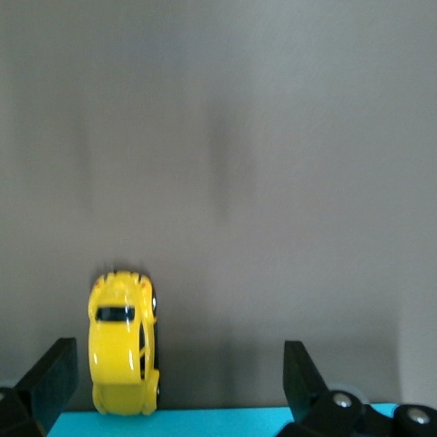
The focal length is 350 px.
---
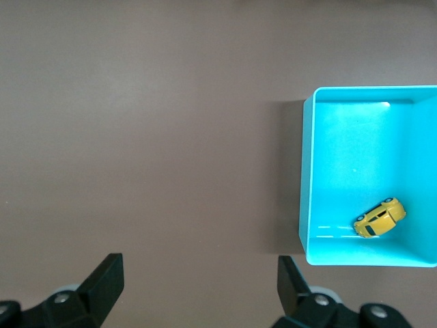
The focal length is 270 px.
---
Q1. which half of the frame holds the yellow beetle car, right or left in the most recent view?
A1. right

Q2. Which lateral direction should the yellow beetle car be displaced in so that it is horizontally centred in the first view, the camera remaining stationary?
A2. right

